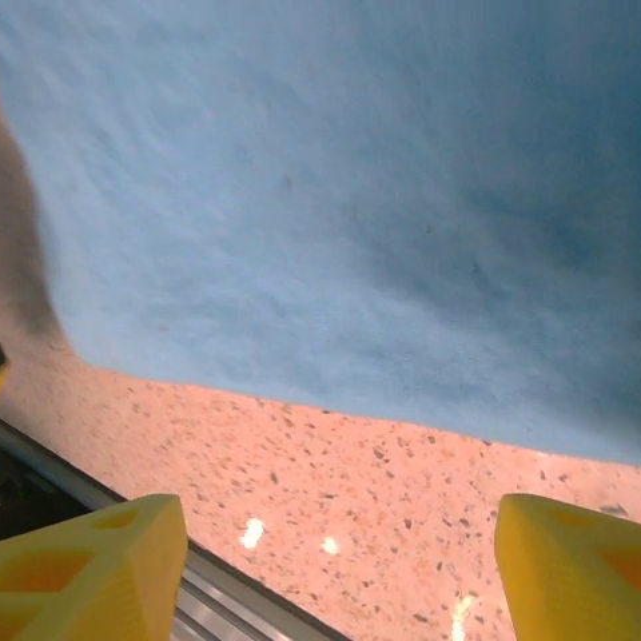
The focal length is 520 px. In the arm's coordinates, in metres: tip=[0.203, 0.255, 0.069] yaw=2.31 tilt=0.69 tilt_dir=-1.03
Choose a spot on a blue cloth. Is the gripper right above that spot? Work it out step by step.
Blue cloth: at (405, 210)
Going straight down, the gripper lands at: (482, 397)
Offset right in the picture: about -0.025 m
Offset up in the picture: about 0.047 m
Picture right, in the arm's axes = (cos(yaw), sin(yaw)) = (cos(2.31), sin(2.31)) = (-0.674, 0.739)
Picture up, in the arm's axes = (-sin(yaw), cos(yaw)) = (-0.739, -0.674)
Move = offset right * picture right + offset up * picture up = -0.025 * (-0.674, 0.739) + 0.047 * (-0.739, -0.674) = (-0.018, -0.050) m
Target = tip + move = (0.203, 0.255) + (-0.018, -0.050) = (0.185, 0.205) m
Length of the move = sqrt((-0.018)^2 + (-0.050)^2) = 0.053 m
Lined up (within 0.02 m)? 0.053 >= 0.02, so no
